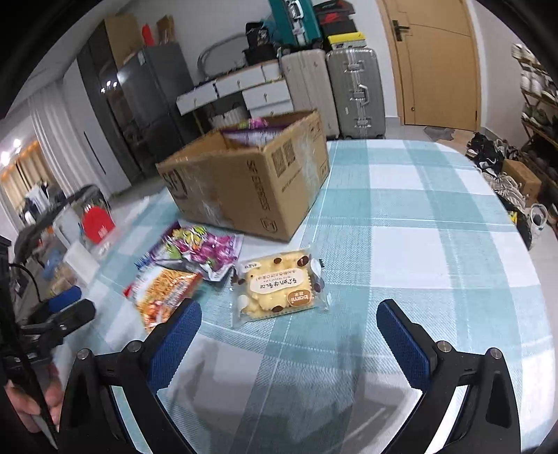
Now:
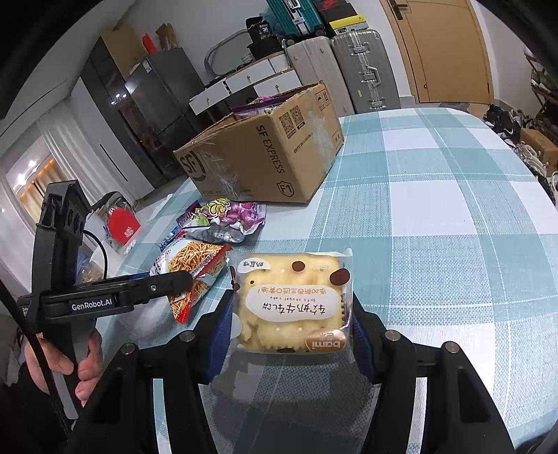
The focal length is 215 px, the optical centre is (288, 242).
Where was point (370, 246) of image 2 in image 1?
[348, 294]
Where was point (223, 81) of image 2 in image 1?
[213, 83]
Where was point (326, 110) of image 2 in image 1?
[317, 140]
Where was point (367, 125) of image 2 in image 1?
[354, 155]
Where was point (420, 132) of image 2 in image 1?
[407, 169]
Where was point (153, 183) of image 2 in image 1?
[130, 179]
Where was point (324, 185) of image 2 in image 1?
[307, 221]
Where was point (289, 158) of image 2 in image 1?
[277, 196]
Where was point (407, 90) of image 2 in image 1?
[394, 111]
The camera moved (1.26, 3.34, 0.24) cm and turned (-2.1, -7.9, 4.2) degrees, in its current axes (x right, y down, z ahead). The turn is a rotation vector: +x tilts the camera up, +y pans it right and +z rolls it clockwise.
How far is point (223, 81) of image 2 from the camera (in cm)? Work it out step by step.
Same point in image 1: (213, 83)
Lens distortion: too large to triangulate
Depth ≈ 143.8 cm
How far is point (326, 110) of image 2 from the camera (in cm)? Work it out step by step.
Same point in image 1: (317, 140)
Lens distortion: too large to triangulate
Depth ≈ 26.2 cm
